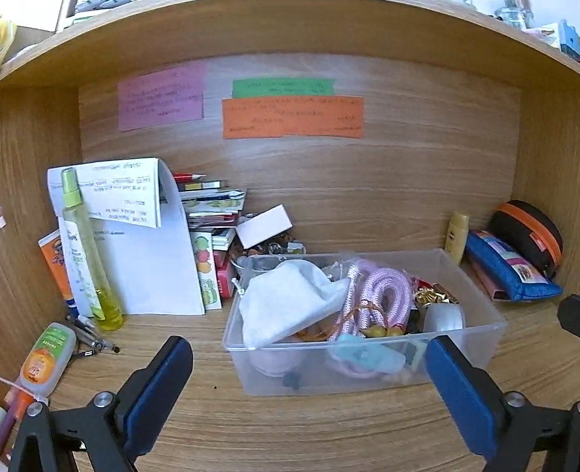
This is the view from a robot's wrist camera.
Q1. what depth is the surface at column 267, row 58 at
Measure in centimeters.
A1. around 35.7 cm

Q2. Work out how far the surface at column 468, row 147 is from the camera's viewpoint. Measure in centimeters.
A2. around 40.8 cm

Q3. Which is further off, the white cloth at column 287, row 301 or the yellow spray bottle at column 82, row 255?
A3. the yellow spray bottle

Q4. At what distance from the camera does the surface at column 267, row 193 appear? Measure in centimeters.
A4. around 43.7 cm

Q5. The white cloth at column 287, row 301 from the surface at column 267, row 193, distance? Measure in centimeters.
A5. around 24.4 cm

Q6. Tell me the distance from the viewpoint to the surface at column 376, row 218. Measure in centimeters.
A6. around 45.6 cm

